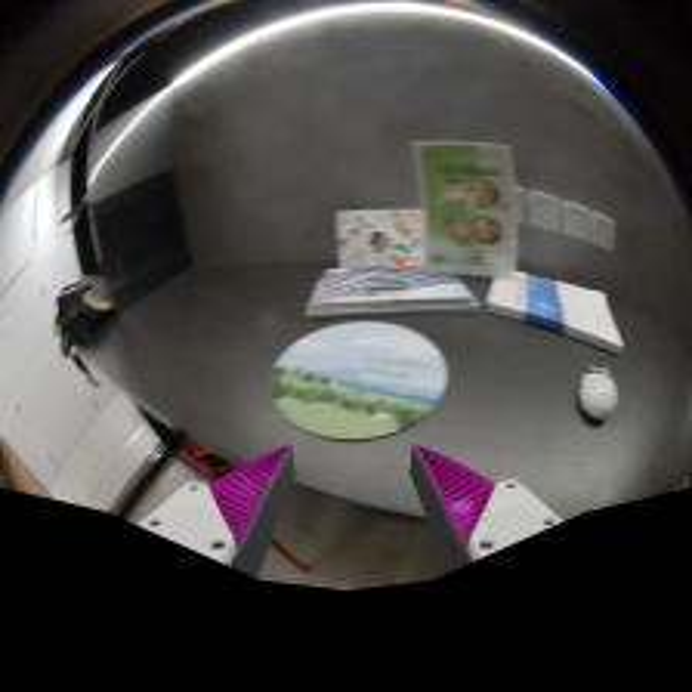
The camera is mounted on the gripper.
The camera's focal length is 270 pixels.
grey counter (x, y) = 186,341
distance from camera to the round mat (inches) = 12.8
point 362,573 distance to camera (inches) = 30.6
